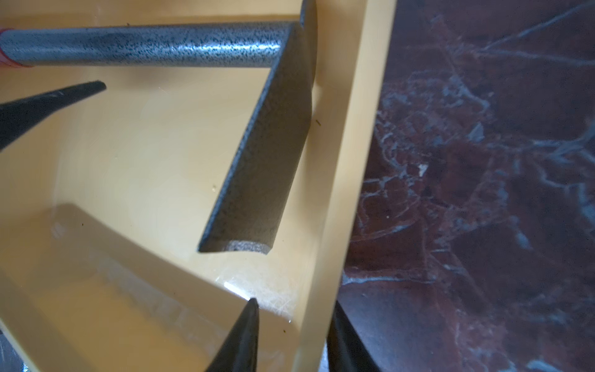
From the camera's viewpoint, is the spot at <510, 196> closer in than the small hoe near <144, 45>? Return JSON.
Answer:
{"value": true}
